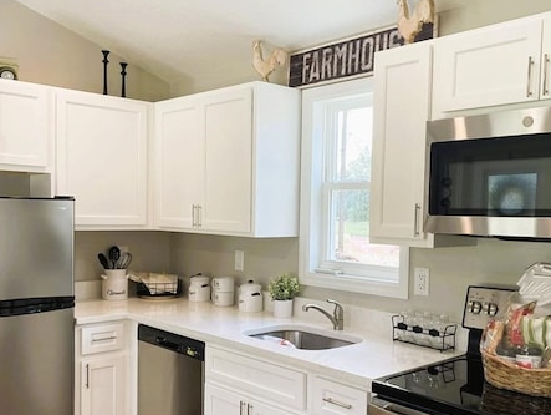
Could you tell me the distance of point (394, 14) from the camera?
2.68 meters

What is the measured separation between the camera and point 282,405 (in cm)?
232

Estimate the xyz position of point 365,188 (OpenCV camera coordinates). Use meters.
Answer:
(0.45, -0.09, 2.94)

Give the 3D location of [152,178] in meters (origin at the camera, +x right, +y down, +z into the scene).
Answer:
(-0.77, -0.18, 3.69)

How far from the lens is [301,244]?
10.4ft

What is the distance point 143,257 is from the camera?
401 centimetres

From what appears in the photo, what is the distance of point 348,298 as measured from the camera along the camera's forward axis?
2.93 meters

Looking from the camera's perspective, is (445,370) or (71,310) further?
(71,310)

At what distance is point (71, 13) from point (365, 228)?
2102mm

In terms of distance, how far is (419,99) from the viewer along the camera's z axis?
2.26 m

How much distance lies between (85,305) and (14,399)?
28.8 inches

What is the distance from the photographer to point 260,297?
10.9ft

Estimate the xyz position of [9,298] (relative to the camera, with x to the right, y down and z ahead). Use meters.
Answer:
(-1.26, 0.43, 2.80)

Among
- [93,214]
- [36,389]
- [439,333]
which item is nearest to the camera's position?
[439,333]

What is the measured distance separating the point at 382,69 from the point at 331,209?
0.93 m

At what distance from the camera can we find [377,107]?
2.42m

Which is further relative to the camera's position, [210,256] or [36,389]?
[210,256]

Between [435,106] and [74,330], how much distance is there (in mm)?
2103

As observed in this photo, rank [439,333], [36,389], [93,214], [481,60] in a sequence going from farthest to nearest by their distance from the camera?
[93,214] → [36,389] → [439,333] → [481,60]

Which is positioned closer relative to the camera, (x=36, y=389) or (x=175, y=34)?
(x=36, y=389)

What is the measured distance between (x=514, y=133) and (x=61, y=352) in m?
2.35

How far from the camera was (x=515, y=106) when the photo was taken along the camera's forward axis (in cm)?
198

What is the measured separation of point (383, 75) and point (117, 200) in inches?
73.2
